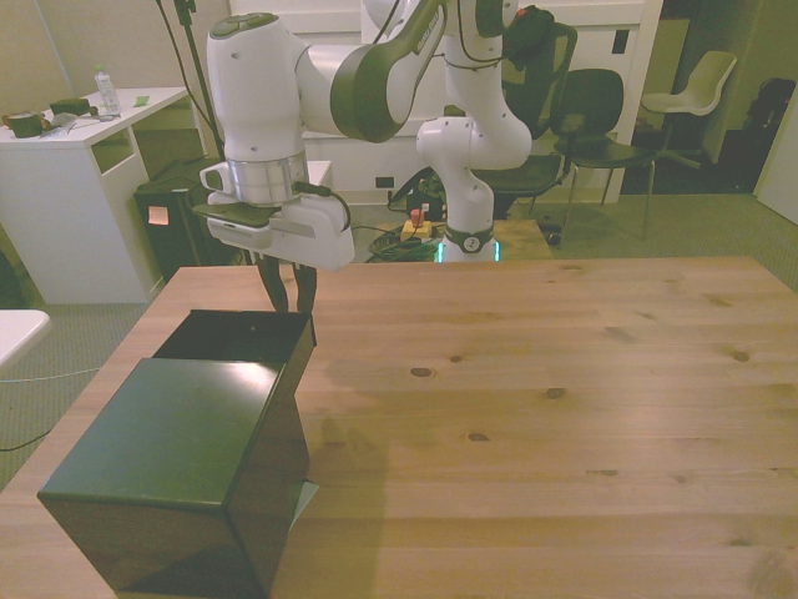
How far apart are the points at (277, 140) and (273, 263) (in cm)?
17.3
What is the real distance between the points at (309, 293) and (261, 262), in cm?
7.3
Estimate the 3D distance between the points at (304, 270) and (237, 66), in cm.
22.6
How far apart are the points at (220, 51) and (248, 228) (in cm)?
19.8
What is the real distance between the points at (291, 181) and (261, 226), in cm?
7.9
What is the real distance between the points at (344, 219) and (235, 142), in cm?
13.5
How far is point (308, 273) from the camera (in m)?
0.60
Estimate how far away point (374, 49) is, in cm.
49.4
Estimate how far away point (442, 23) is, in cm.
61.7
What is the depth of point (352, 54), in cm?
50.2
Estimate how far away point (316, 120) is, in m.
0.54
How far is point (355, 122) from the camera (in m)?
0.51
